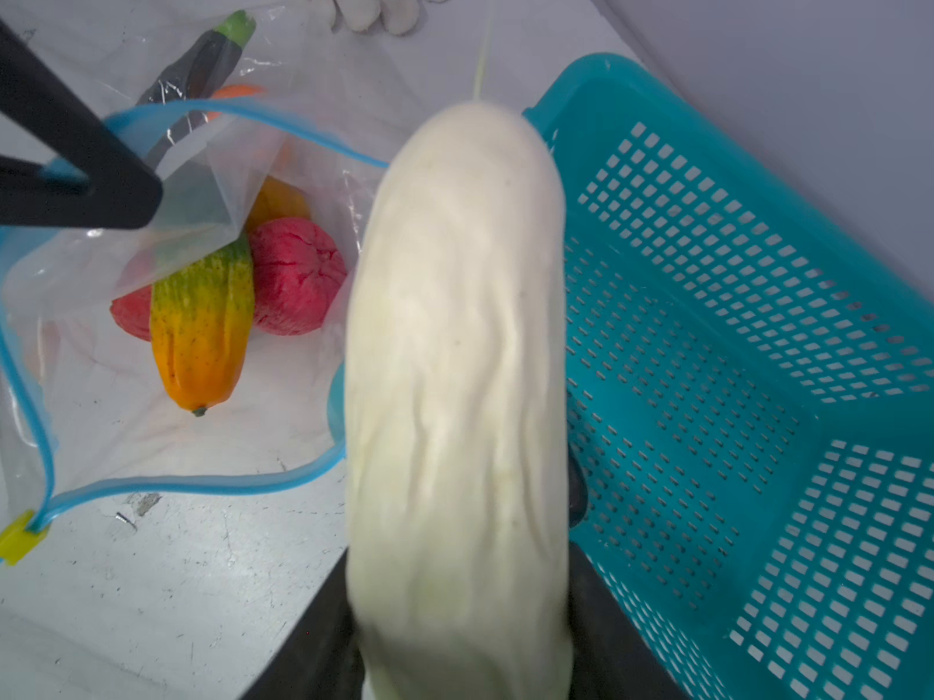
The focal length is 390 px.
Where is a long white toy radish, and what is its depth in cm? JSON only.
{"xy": [457, 363], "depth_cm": 6.3}
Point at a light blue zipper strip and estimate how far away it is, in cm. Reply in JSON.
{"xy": [178, 485], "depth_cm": 27.6}
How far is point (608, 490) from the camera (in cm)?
30.3
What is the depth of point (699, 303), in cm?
31.3
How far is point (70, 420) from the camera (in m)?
0.277
